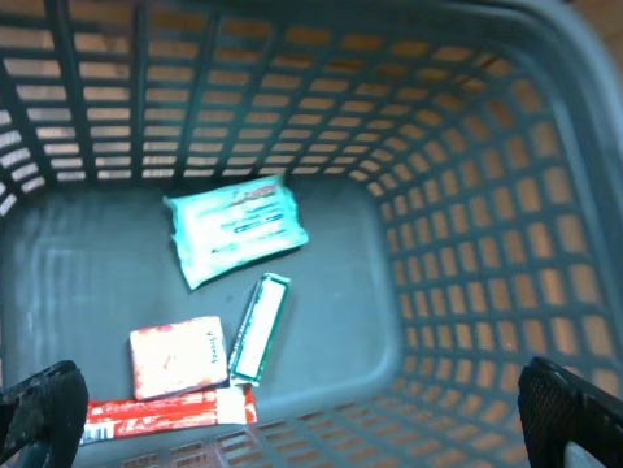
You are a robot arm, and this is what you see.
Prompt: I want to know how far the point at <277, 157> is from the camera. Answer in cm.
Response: Looks like 39.4cm.

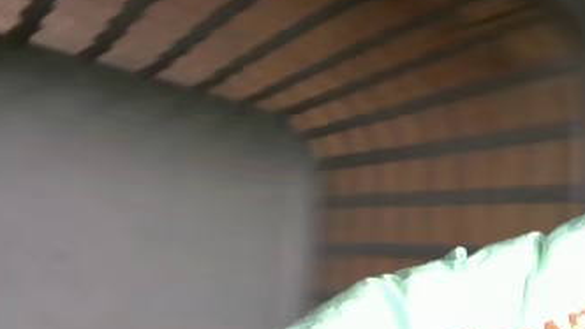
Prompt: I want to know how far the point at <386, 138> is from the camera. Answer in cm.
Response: Looks like 38.5cm.

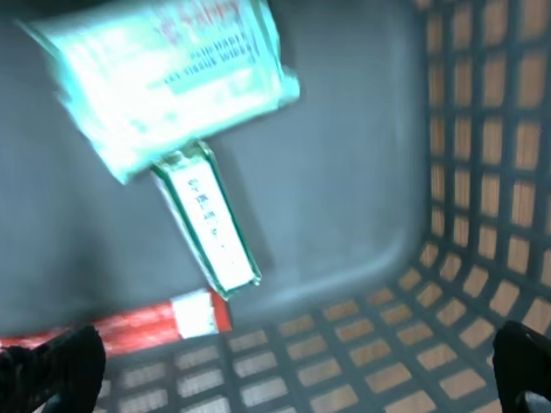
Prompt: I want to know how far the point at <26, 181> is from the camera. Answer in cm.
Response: Looks like 23.2cm.

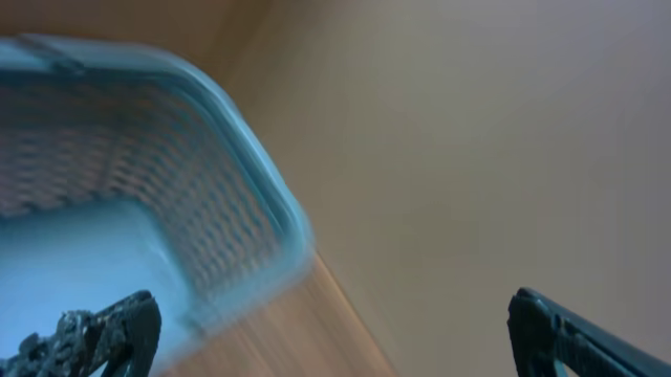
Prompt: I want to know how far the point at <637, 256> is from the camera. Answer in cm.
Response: Looks like 44.1cm.

